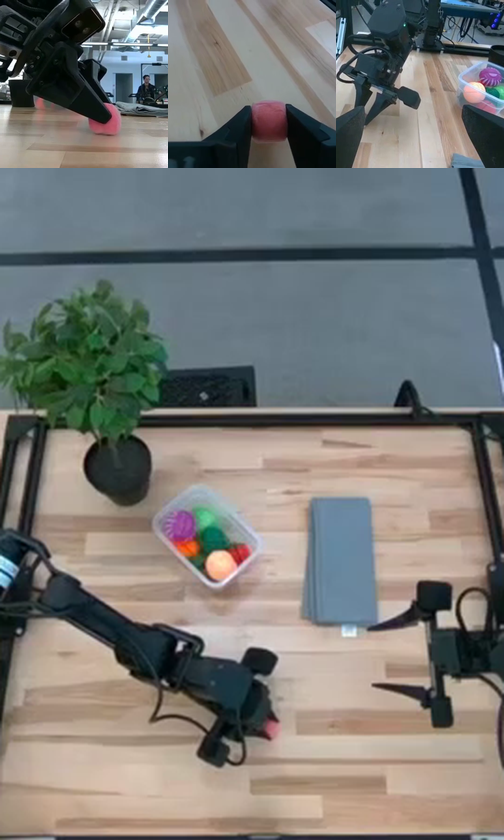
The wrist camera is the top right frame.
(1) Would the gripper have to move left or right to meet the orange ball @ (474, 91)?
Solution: right
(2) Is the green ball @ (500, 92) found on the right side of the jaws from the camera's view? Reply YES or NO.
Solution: YES
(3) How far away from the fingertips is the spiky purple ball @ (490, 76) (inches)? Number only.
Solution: 15.1
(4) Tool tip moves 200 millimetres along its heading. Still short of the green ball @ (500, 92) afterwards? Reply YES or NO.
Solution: YES
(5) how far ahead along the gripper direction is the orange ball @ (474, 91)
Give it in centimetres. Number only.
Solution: 21.2
